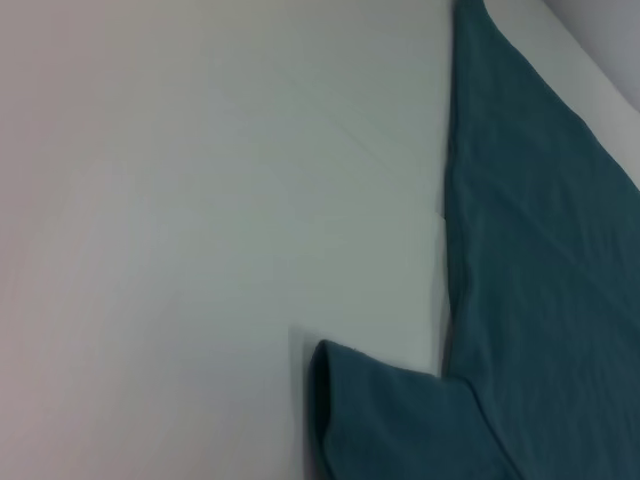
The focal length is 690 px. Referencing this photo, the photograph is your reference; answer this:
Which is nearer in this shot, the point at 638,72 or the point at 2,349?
the point at 2,349

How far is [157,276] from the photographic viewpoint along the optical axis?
20.5 cm

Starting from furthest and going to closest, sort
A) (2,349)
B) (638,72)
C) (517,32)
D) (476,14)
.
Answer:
(638,72) > (517,32) > (476,14) > (2,349)

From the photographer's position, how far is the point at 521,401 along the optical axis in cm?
31.4

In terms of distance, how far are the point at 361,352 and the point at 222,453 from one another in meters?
0.076

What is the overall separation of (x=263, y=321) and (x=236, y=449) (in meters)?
0.047

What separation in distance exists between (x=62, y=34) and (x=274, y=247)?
0.325 ft

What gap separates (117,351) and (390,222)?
167 millimetres

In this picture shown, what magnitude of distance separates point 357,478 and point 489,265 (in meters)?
0.176

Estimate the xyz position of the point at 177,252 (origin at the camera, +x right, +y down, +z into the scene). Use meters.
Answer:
(-0.044, 0.004, 0.216)

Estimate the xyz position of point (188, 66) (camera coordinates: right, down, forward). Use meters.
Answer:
(-0.051, -0.067, 0.270)

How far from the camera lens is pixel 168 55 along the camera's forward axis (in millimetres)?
265

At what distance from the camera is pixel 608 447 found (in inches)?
13.98

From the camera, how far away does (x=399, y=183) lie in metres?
0.346

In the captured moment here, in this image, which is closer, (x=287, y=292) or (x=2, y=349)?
(x=2, y=349)

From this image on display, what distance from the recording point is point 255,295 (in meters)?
0.231

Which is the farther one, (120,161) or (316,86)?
(316,86)

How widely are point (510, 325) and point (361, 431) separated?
14.4 cm

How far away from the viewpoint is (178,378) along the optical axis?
0.192 meters

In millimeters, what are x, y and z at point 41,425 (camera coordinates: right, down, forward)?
(-63, 42, 159)

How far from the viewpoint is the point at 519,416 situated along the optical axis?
30.4 cm

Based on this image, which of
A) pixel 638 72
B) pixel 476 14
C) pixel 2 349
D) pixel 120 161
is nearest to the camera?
pixel 2 349

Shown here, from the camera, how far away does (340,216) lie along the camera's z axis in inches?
11.51
